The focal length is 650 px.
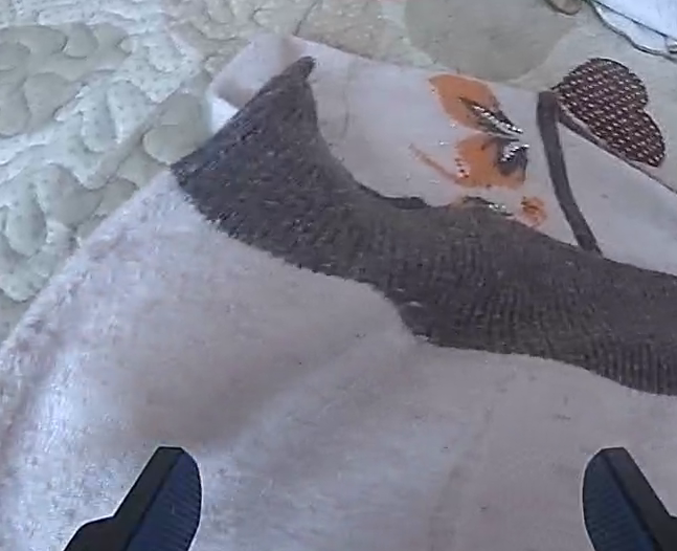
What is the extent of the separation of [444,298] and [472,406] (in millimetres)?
34

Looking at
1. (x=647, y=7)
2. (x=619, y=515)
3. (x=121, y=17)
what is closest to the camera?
(x=619, y=515)

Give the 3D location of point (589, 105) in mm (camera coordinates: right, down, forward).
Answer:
(135, -94, 323)

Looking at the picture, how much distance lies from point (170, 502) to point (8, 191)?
0.142m

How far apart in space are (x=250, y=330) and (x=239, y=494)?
0.040 metres

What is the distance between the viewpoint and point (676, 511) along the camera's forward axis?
0.527 feet

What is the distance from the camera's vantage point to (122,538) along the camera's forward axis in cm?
8.4

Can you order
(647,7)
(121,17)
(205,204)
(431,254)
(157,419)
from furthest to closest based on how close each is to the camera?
(647,7) → (121,17) → (431,254) → (205,204) → (157,419)

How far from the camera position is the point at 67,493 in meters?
0.128

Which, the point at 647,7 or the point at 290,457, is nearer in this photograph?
the point at 290,457

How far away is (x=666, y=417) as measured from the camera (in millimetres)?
181

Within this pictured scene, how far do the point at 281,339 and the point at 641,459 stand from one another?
0.111m

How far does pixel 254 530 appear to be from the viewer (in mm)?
139

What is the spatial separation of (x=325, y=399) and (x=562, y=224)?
158 mm

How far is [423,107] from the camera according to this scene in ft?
0.912

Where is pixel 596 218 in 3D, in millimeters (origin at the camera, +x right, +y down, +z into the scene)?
(116, -26, 273)

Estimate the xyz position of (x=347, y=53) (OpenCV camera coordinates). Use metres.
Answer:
(0.003, -0.102, 0.284)

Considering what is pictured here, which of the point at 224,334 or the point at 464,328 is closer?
the point at 224,334

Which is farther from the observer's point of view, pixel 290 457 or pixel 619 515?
pixel 290 457

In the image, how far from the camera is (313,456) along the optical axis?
14.9 cm

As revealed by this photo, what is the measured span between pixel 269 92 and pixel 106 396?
0.348ft

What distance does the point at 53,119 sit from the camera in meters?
0.216

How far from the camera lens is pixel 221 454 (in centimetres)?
14.4
